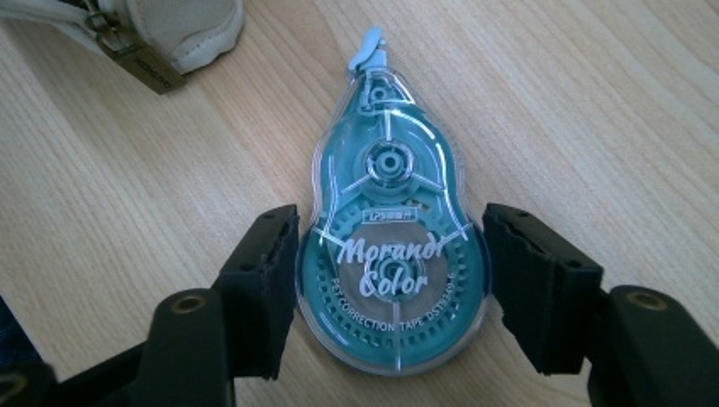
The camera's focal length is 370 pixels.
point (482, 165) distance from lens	11.2 cm.
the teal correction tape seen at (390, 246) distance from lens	8.3 cm.
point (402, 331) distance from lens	8.2 cm.
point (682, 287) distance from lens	10.7 cm.
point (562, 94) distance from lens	11.5 cm.
